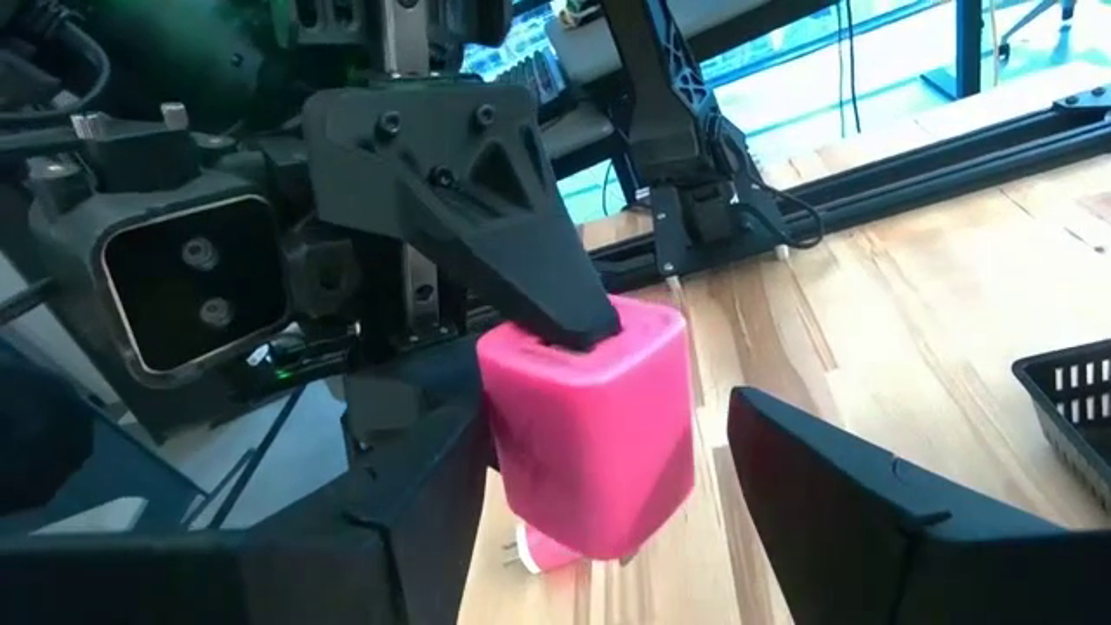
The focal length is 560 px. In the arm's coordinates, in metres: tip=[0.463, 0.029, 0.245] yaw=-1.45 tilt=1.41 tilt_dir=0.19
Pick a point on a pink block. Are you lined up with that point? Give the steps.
Pink block: pixel (587, 408)
Spot straight below the gripper: (622, 412)
Error right in the image ≈ -0.003 m
Error up in the image ≈ -0.014 m
Image right, in the arm's axes = (cos(yaw), sin(yaw)) = (cos(-1.45), sin(-1.45)) = (0.121, -0.993)
Image up, in the arm's axes = (-sin(yaw), cos(yaw)) = (0.993, 0.121)
Move = error right · image right + error up · image up = -0.003 · (0.121, -0.993) + (-0.014) · (0.993, 0.121) = (-0.014, 0.001) m
Goal = tip + move = (0.463, 0.029) + (-0.014, 0.001) = (0.449, 0.030) m
Distance to move = √((-0.014)² + 0.001²) = 0.014 m
Lined up (within 0.02 m)? 0.014 < 0.02, so yes
